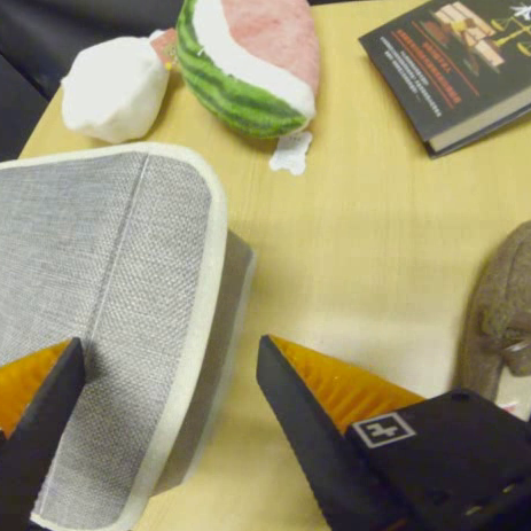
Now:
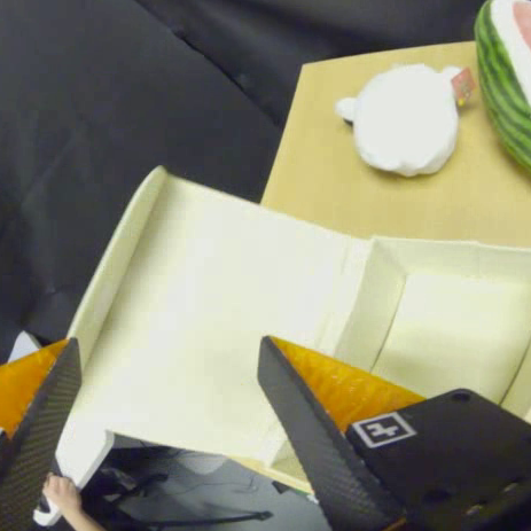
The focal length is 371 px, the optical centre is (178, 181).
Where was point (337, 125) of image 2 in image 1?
hidden
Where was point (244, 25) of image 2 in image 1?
[33, 23]
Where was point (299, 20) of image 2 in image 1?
[79, 15]
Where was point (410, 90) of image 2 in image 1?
[113, 56]
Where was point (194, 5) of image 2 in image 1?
out of view
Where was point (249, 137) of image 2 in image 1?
hidden
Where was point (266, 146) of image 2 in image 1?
hidden
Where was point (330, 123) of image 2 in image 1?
hidden
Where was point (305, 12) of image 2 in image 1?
[82, 7]
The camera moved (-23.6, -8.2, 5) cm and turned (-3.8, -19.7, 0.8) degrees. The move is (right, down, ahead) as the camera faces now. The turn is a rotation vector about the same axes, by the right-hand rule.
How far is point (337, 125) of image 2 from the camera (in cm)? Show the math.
Same point in image 1: hidden, so can't triangulate
Depth by eye ≈ 60.2 cm
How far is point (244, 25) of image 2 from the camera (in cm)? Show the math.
Same point in image 1: (33, 23)
Lens distortion: too large to triangulate
Depth by eye ≈ 76.9 cm
